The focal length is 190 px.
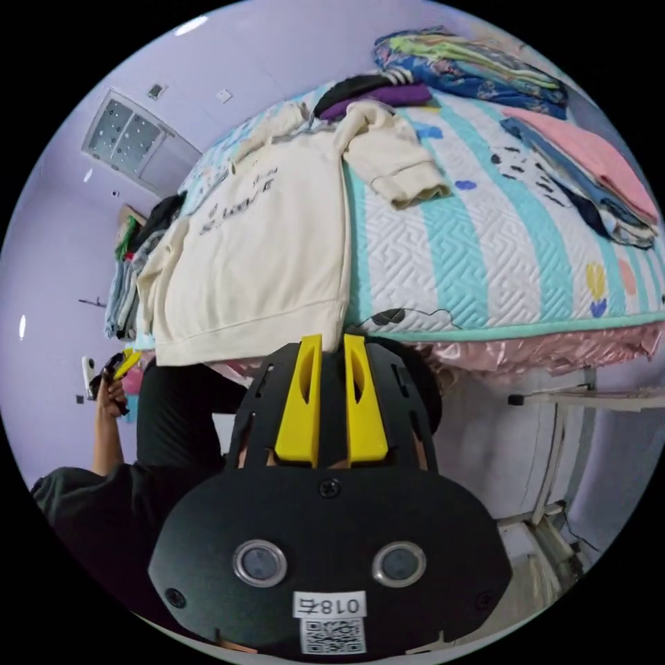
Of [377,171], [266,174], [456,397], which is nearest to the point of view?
[377,171]

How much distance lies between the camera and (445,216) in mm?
190

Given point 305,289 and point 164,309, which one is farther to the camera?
point 164,309

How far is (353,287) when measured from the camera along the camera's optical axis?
0.760 feet

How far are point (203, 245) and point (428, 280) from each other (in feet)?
1.710

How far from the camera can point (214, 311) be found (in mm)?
312

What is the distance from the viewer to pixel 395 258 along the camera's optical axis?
210mm

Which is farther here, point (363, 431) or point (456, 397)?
point (456, 397)

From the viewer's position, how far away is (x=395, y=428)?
0.067 metres

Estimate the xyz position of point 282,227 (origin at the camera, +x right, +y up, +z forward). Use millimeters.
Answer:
(-83, 178, 275)

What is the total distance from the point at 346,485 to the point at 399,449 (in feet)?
0.079

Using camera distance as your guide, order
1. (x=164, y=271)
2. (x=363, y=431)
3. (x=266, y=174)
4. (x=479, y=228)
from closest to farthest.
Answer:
1. (x=363, y=431)
2. (x=479, y=228)
3. (x=266, y=174)
4. (x=164, y=271)

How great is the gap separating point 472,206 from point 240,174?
661 mm

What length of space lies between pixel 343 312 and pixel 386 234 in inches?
4.41

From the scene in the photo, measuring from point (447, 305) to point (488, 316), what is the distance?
52mm

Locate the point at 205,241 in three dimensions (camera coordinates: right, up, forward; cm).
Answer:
(-33.7, 25.6, 40.8)

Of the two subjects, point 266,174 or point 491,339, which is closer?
point 491,339

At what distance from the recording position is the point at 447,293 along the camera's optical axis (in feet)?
0.621

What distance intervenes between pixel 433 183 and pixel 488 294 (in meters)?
0.151

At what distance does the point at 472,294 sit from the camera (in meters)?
0.179

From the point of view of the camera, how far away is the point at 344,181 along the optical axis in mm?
261

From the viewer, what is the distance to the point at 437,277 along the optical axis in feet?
0.630

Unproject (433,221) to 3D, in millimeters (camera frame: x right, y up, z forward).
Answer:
(121, 144, 195)
